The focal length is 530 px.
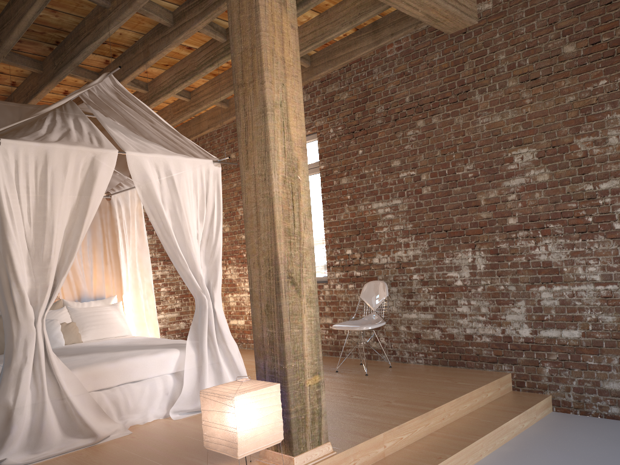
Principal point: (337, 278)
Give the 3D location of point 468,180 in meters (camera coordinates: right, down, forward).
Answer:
(1.23, -0.92, 5.00)

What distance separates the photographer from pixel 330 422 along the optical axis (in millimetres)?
3769

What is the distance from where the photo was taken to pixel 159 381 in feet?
14.2

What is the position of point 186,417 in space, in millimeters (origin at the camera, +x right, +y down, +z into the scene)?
(-1175, 1093, 4204)

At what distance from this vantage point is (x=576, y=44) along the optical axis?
4.27 metres

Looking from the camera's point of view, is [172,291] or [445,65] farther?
[172,291]

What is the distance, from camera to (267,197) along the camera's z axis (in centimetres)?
295

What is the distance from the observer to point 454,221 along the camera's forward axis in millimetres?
5129

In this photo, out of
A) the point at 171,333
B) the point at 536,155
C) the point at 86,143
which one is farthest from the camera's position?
the point at 171,333

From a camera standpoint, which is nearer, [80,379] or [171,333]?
[80,379]

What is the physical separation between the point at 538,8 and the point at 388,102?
164 cm

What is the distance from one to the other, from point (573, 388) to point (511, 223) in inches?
59.2

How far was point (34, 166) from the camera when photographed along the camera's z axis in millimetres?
3616

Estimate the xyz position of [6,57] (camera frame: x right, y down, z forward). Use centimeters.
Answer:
(-325, -217, 524)

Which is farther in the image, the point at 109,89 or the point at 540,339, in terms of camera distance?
the point at 540,339

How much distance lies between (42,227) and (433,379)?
3359 mm

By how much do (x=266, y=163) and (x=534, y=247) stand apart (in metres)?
2.72

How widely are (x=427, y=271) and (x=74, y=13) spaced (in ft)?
13.2

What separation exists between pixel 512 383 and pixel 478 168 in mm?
1993

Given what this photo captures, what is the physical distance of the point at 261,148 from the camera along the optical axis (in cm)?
295

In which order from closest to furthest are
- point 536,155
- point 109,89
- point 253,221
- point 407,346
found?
point 253,221 < point 109,89 < point 536,155 < point 407,346

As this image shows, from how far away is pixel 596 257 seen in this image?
4.29 meters

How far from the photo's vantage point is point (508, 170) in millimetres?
4725
